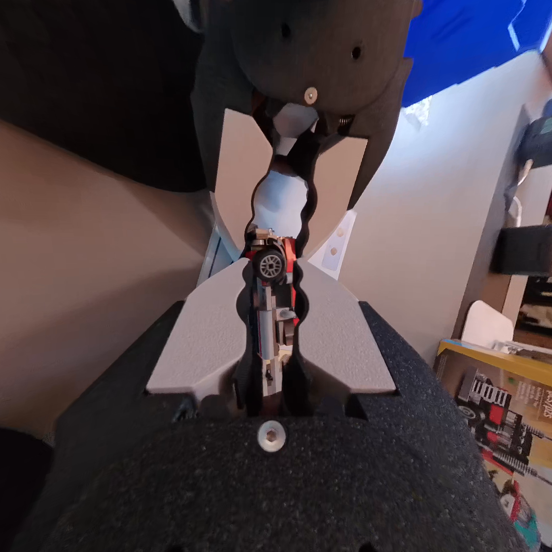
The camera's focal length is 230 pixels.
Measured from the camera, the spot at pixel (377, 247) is 251 mm away.
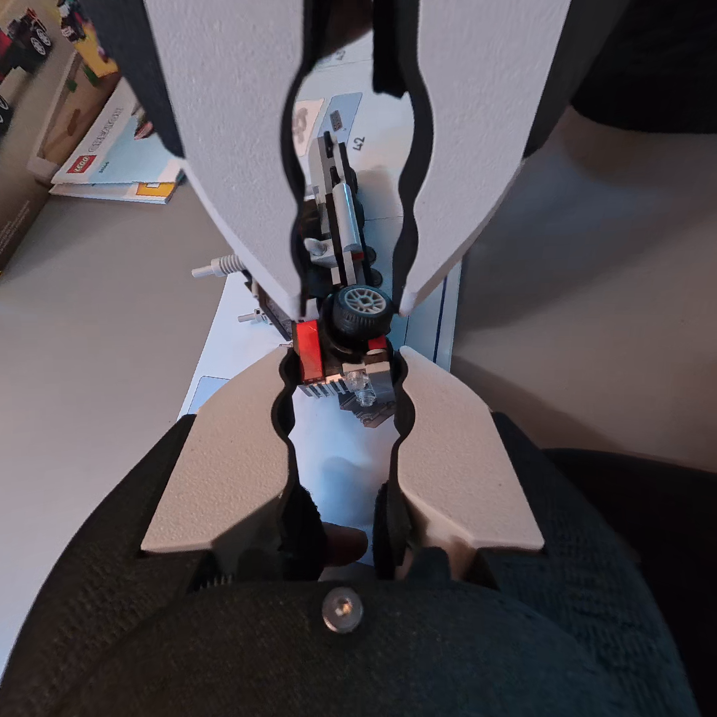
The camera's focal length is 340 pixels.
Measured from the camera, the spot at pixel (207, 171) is 76 mm away.
